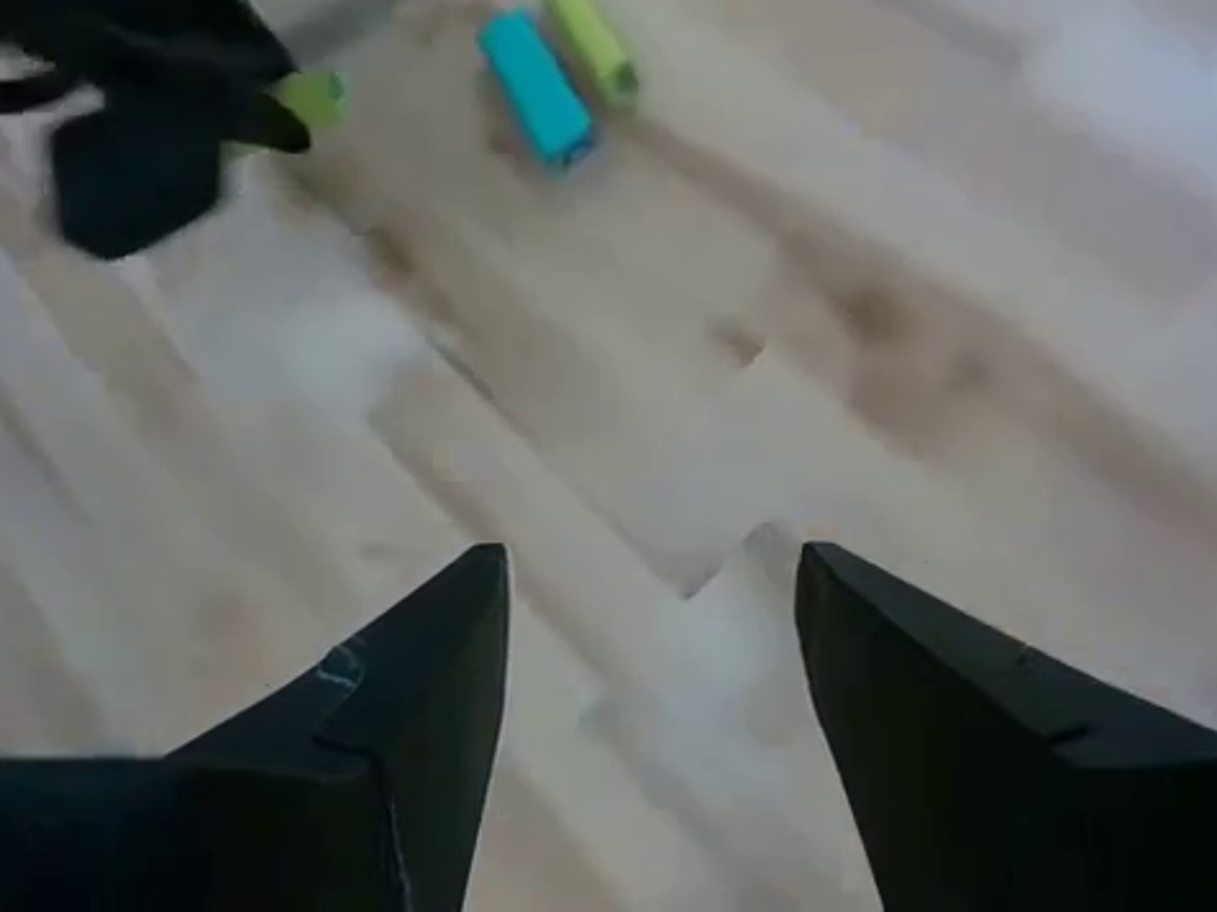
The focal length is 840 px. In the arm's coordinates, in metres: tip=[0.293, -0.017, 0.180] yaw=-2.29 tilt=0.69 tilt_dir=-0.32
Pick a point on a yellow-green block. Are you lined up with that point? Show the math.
Yellow-green block: pixel (611, 52)
Where the gripper would land if lowered vertically: (796, 638)
Gap right in the picture ≈ -0.058 m
Gap up in the picture ≈ 0.233 m
Picture right, in the arm's axes = (cos(yaw), sin(yaw)) = (cos(-2.29), sin(-2.29)) = (-0.659, -0.752)
Picture up, in the arm's axes = (-sin(yaw), cos(yaw)) = (0.752, -0.659)
Move = gap right × picture right + gap up × picture up = -0.058 × (-0.659, -0.752) + 0.233 × (0.752, -0.659) = (0.213, -0.110) m
Goal = tip + move = (0.293, -0.017) + (0.213, -0.110) = (0.506, -0.127) m
Length of the move = √(0.213² + (-0.110)²) = 0.240 m
Lined up (within 0.02 m)? 0.240 ≥ 0.02, so no
